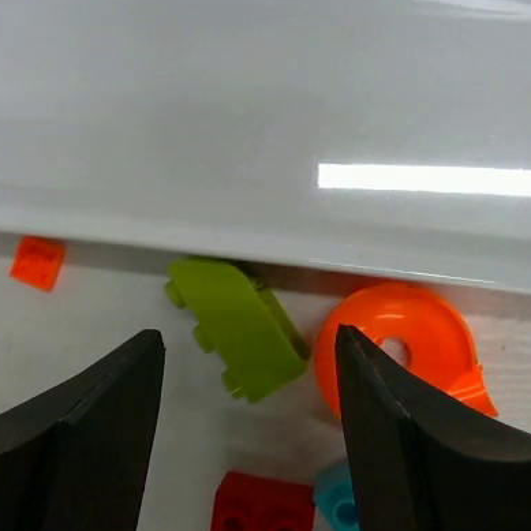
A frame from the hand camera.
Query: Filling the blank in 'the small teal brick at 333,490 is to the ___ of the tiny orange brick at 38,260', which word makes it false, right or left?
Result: Left
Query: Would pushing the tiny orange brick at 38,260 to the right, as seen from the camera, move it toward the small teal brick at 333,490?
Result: Yes
